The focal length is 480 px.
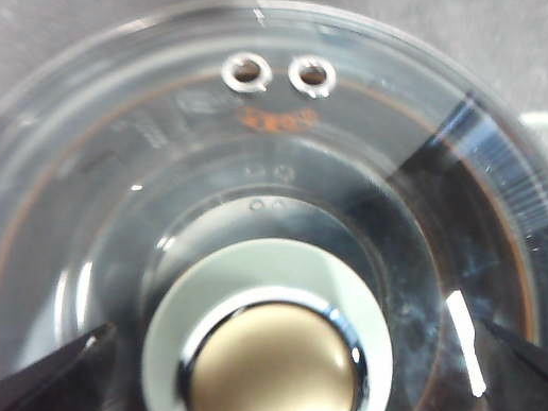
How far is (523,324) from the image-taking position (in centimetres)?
19.1

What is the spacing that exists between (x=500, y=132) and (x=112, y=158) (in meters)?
0.153

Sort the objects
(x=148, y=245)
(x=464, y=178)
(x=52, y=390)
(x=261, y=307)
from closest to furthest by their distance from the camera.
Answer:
1. (x=52, y=390)
2. (x=261, y=307)
3. (x=464, y=178)
4. (x=148, y=245)

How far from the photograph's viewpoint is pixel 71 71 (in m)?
0.176

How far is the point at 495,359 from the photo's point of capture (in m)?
0.095

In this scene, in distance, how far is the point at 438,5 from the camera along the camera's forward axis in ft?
1.088

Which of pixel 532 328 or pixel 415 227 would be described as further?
pixel 415 227

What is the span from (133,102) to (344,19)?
0.276ft

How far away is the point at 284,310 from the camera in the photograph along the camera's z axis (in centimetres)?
11.6

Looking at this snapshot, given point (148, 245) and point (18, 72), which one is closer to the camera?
point (148, 245)

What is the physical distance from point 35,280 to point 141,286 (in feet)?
0.218

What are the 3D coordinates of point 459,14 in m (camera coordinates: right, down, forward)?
(0.128, -0.132, 0.331)

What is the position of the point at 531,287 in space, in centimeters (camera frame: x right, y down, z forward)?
(10.3, 3.3, 18.7)

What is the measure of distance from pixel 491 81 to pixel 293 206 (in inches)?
6.70

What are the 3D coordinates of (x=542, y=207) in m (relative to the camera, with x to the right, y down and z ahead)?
(0.104, 0.001, 0.182)

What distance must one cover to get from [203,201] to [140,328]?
0.074 meters

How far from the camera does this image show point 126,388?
0.110 m

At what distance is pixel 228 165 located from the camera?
9.64 inches

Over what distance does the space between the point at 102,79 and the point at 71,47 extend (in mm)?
169

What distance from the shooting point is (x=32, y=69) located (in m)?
0.320

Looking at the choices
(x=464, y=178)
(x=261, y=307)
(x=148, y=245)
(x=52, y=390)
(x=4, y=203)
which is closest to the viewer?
(x=52, y=390)

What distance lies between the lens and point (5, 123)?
172 mm

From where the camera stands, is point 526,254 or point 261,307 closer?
point 261,307
